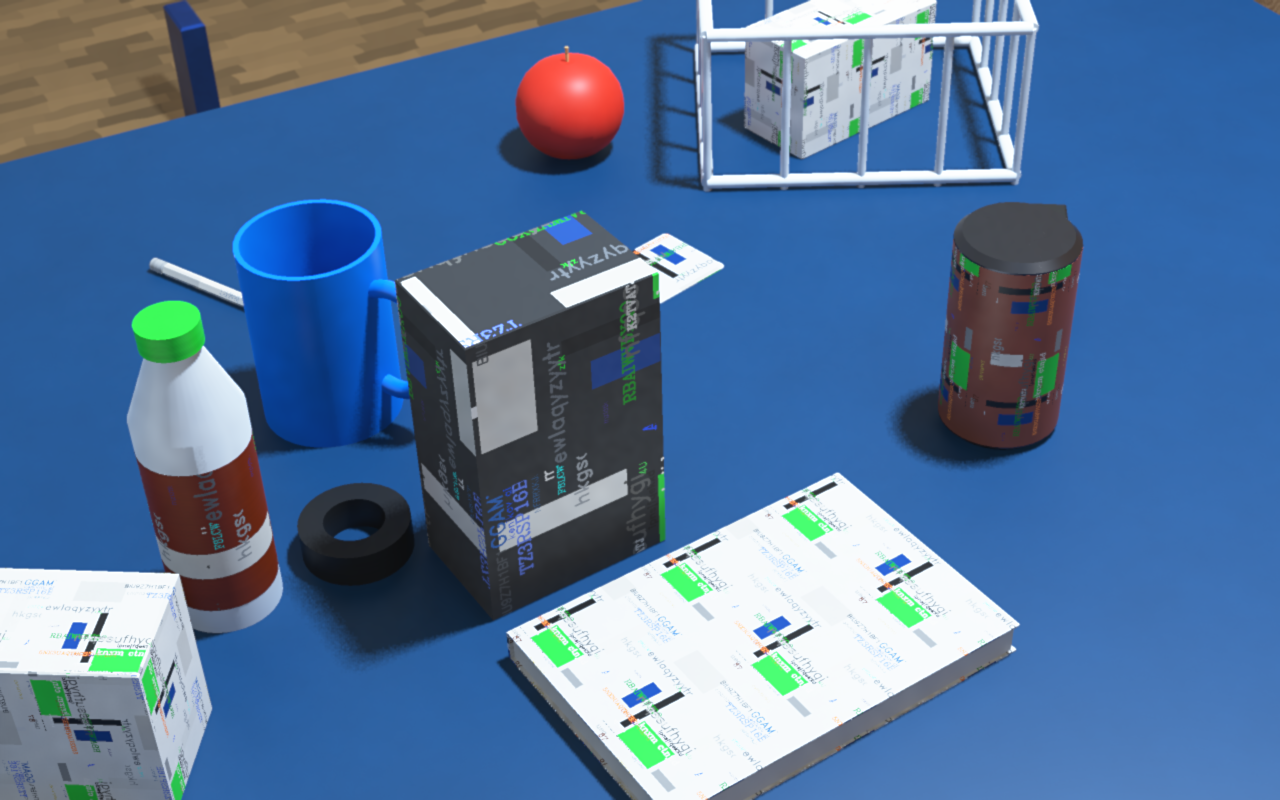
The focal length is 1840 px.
Taking depth into account, point (836, 797) and the mug near (320, 321) are 14 in apart.
The z-distance from the camera to the bottle near (201, 473) is 33 in.
A string stretched from the book near (760, 647) to the bottle near (201, 473) would measure 11 in.
